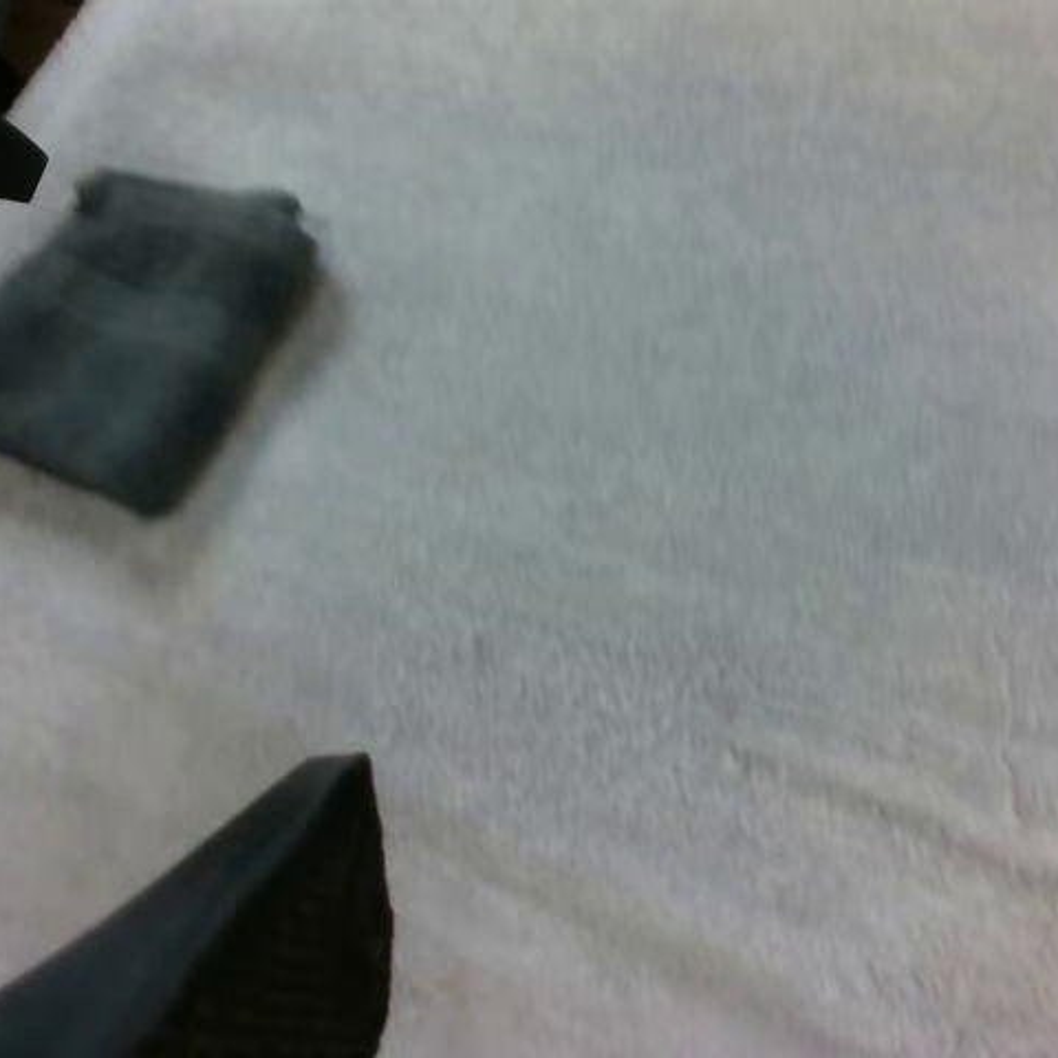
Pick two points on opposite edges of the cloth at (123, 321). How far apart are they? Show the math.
Physical span ~ 14.2 cm
Edge pixels: (42, 465), (198, 189)
Span in pixels = sqrt((198 - 42)**2 + (465 - 189)**2) = 317 px
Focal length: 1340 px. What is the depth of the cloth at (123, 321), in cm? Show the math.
Depth = focal length * physical span / span in pixels = 1340 * 14.2 / 317 = 60.0 cm
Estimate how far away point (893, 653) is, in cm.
46.5
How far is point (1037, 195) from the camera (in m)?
0.529
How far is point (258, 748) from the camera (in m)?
0.517
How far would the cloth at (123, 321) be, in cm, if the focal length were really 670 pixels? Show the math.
Depth = focal length * physical span / span in pixels = 670 * 14.2 / 317 = 30.0 cm
